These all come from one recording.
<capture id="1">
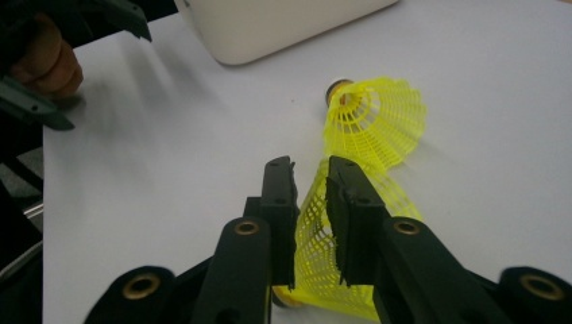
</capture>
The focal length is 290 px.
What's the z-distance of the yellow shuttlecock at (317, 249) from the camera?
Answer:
10.7 cm.
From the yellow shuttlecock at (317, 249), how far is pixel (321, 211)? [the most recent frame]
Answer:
1.4 cm.
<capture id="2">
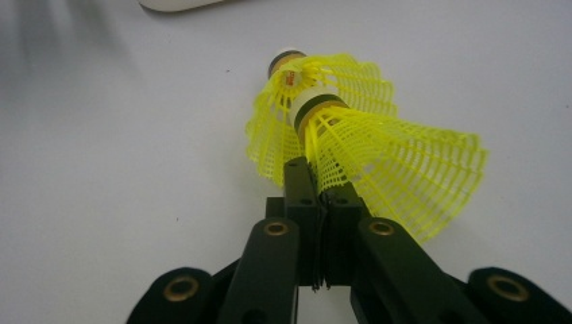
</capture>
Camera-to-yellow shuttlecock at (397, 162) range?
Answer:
13.5 cm.
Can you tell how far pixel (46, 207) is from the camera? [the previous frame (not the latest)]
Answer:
21.0 cm.
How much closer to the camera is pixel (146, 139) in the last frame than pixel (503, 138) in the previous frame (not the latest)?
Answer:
4.1 cm.
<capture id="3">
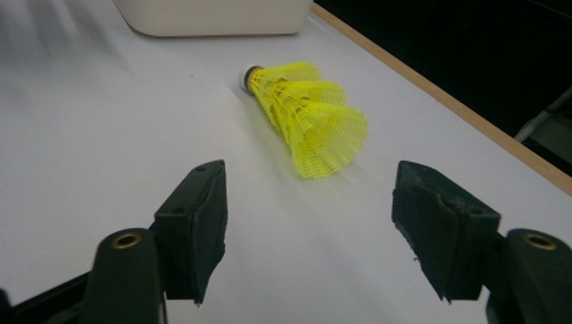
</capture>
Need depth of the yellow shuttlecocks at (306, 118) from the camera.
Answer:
21.9 cm.
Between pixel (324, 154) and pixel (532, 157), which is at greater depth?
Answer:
Pixel (532, 157).
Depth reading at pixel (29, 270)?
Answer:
14.5 cm.
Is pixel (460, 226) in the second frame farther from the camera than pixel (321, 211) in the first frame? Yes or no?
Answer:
Yes.
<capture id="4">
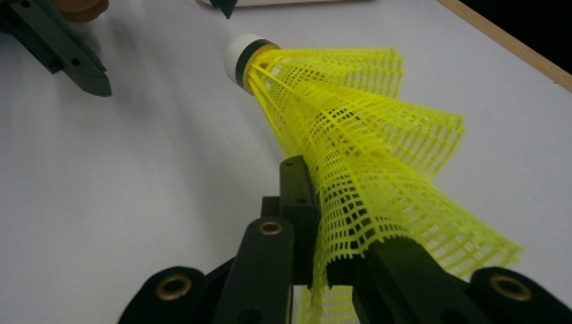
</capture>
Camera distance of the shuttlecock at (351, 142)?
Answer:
9.0 cm.
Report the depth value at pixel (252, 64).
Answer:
12.1 cm.
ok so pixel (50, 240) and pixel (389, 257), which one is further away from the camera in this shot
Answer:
Pixel (50, 240).
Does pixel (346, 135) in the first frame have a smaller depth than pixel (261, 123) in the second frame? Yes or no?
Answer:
No.
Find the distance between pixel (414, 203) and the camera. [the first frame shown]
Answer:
17.4 cm.
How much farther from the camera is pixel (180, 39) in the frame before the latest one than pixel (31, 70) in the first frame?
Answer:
11.5 cm.
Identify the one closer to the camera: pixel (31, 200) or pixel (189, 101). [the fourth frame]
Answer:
Pixel (31, 200).
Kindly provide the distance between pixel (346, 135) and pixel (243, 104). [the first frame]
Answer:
10.0 cm.
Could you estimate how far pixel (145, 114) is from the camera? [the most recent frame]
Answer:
20.1 cm.
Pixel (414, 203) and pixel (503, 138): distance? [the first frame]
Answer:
8.4 cm.
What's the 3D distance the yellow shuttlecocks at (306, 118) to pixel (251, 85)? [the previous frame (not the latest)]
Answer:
8.9 cm.
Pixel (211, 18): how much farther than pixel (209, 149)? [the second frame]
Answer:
7.0 cm.
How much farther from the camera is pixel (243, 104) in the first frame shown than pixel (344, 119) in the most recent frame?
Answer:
16.2 cm.
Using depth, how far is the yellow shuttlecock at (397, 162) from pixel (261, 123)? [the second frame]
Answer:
6.7 cm.
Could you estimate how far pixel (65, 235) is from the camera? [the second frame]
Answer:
12.5 cm.
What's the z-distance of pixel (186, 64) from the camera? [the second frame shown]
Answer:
19.2 cm.
